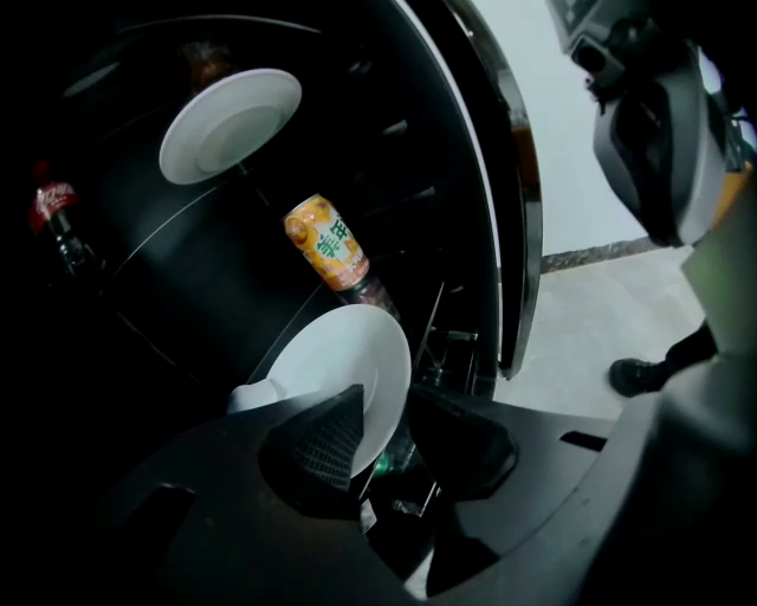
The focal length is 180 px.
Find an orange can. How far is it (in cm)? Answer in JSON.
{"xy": [324, 244], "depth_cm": 18.9}
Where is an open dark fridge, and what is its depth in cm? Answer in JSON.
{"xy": [479, 176], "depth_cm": 13.8}
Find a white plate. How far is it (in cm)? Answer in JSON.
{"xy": [343, 368], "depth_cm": 14.0}
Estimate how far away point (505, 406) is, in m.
0.06
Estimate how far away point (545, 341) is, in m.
0.44
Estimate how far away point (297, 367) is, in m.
0.15
